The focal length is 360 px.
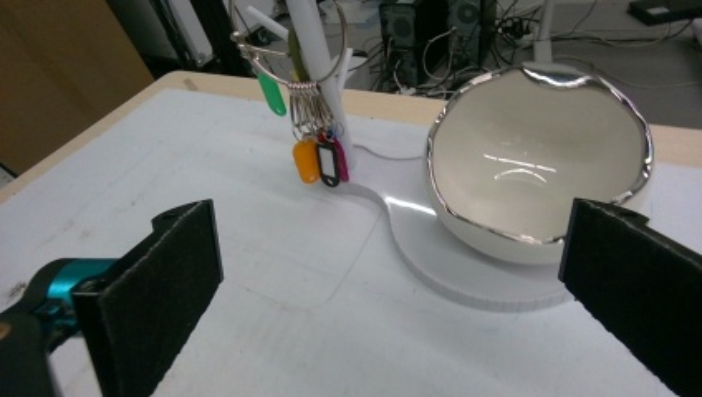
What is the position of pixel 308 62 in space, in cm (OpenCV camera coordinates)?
(-3.2, -10.3, 27.3)

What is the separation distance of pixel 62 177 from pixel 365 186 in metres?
0.420

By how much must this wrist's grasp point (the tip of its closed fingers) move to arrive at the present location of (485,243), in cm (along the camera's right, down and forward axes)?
(7.4, 2.2, 10.9)

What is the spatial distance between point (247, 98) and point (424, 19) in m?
1.179

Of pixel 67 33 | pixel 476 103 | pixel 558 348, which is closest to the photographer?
pixel 558 348

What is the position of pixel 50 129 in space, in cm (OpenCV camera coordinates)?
(-132.7, -30.1, 157.8)

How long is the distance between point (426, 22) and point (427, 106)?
4.026 ft

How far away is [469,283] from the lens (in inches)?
9.86

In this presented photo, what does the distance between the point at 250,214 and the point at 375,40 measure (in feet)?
6.381

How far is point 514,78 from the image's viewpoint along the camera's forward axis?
0.241 m

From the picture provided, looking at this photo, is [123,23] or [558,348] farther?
[123,23]

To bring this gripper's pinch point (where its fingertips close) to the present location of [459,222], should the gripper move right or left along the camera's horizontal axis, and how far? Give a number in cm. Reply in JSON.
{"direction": "right", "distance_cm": 5.8}

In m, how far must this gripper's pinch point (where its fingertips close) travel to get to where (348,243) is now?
0.200

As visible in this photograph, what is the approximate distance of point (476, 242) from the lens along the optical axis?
0.749 feet

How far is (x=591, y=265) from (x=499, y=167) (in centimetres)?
20.7

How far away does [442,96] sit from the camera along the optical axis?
1.513m

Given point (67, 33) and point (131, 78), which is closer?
point (67, 33)

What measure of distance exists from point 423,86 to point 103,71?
149.3 centimetres

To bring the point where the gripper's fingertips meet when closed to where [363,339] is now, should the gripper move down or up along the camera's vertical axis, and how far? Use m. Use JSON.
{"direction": "down", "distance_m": 0.093}

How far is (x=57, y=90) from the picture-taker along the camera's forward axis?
5.094ft

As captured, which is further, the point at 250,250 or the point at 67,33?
the point at 67,33

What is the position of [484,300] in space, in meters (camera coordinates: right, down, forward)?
(0.090, 0.069, 0.242)

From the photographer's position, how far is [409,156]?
0.348m

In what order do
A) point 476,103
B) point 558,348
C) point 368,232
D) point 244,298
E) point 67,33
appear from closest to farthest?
point 558,348
point 476,103
point 244,298
point 368,232
point 67,33

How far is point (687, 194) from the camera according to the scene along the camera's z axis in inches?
11.01

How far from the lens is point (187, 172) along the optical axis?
0.423 meters

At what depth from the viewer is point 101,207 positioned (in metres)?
0.412
